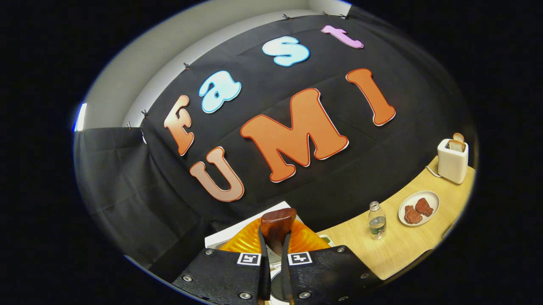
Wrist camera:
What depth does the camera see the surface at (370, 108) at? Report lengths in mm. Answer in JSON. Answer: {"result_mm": 436}
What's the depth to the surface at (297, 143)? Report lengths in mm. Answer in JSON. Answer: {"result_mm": 523}
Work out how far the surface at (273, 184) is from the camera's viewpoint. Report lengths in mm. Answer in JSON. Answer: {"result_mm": 587}
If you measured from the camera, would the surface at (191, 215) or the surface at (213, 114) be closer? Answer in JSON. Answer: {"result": "surface at (213, 114)"}
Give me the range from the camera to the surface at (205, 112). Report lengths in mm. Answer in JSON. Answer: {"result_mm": 572}
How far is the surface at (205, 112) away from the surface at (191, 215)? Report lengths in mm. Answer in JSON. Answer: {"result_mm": 710}
